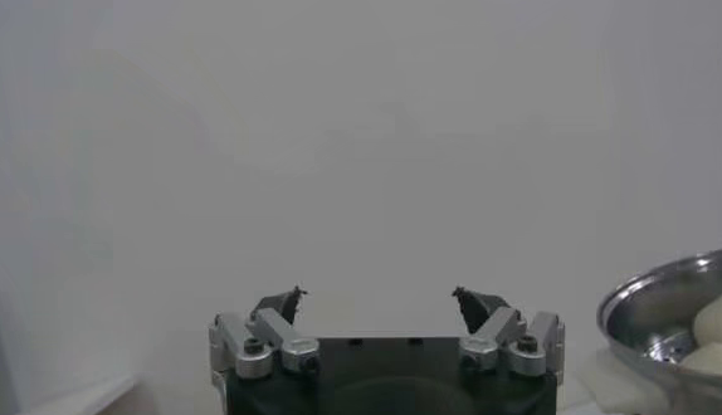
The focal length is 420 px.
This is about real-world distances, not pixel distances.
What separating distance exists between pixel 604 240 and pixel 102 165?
80.5cm

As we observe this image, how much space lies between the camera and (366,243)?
65.5cm

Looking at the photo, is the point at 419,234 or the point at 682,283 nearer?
the point at 682,283

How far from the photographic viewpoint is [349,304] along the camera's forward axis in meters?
0.662

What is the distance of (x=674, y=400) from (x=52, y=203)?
0.838 metres

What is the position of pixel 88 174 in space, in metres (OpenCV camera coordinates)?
(-0.446, -0.054, 0.665)

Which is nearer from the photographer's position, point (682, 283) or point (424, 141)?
point (682, 283)

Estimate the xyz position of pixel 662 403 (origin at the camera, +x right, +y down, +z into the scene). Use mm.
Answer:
(224, 145, 309)

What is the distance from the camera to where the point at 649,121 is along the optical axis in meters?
0.619

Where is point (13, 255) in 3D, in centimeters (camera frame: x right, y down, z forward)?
(-58.3, 8.1, 68.0)

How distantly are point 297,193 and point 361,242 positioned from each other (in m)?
0.127

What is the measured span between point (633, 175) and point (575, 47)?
0.698ft

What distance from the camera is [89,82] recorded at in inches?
25.76

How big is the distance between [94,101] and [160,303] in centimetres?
34.5

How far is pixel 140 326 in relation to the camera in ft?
2.225

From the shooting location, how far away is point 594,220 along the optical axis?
2.085 ft

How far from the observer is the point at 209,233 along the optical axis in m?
0.664

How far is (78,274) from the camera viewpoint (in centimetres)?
67.8

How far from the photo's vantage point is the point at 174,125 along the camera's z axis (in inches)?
25.78

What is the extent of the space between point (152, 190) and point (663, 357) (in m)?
0.711
